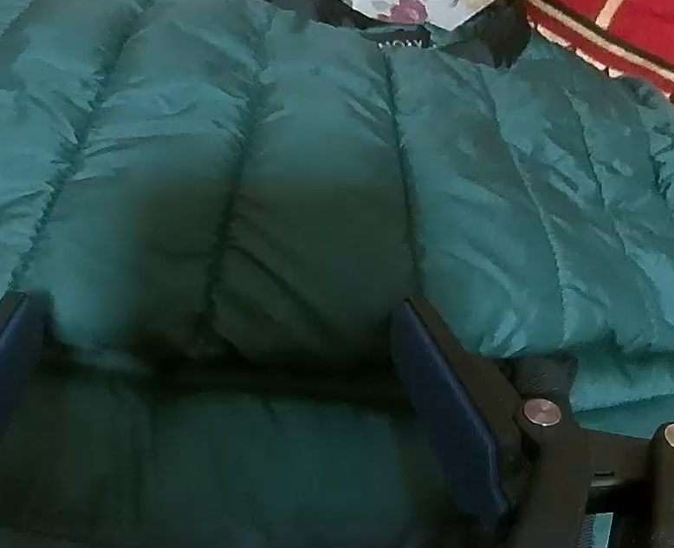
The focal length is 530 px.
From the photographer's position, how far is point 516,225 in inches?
6.17

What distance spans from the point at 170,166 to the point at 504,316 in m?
0.10

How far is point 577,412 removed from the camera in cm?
15.5

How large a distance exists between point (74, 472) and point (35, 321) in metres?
0.04

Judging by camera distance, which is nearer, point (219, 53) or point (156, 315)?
point (156, 315)

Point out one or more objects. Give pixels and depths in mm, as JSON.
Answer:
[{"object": "dark green quilted puffer jacket", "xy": [223, 159], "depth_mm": 145}]

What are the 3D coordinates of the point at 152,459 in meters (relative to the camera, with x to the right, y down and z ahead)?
(-0.041, 0.045, 0.116)

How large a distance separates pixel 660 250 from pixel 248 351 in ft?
0.53

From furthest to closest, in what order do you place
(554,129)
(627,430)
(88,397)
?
(554,129), (627,430), (88,397)

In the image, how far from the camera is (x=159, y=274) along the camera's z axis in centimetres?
12.5

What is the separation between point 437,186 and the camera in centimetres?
15.7

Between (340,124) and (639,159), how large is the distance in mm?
153

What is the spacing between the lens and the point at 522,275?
14.7 cm

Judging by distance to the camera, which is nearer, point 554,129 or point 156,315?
point 156,315

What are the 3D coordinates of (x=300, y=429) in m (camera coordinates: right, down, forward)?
(-0.008, 0.039, 0.129)

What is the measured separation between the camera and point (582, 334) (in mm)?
148

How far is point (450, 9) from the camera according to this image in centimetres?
29.2

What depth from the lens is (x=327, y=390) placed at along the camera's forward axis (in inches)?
5.33
